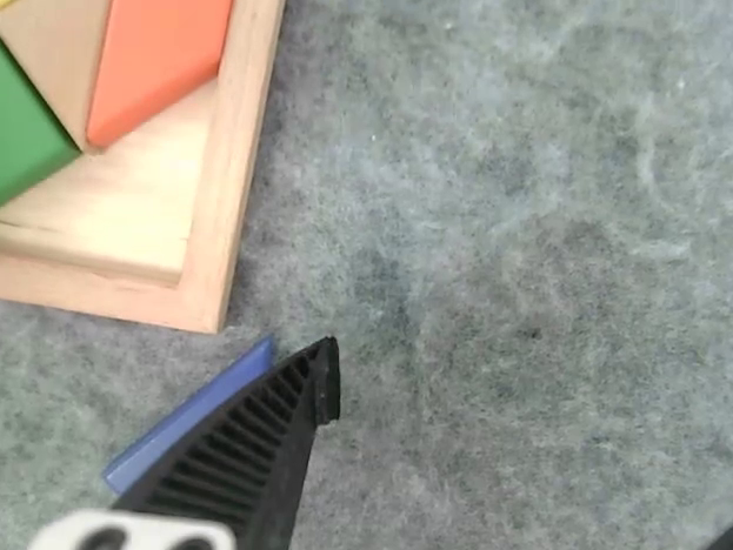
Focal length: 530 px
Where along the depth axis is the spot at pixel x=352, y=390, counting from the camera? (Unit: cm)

13.9 cm

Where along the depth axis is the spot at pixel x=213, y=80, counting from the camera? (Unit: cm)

12.9 cm

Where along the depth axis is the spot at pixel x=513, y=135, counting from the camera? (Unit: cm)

14.1 cm

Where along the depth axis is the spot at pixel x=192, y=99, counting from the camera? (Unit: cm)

13.0 cm

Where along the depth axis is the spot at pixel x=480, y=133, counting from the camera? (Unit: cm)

14.0 cm

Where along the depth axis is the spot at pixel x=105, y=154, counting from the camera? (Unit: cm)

12.7 cm

